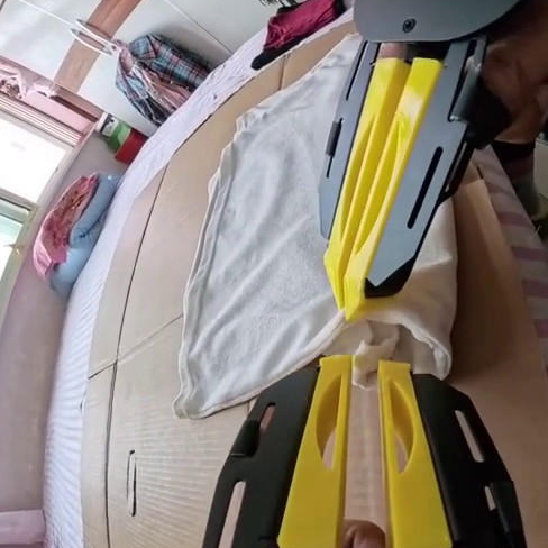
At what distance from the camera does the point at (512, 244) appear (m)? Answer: Looks like 0.300 m.
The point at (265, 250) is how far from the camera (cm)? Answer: About 58.5 cm from the camera.
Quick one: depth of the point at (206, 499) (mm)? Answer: Its depth is about 451 mm.
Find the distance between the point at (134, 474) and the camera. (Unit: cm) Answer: It's roughly 68.1 cm from the lens.
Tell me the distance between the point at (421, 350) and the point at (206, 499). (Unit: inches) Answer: Roughly 17.7 in in a straight line.
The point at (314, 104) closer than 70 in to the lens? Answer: yes
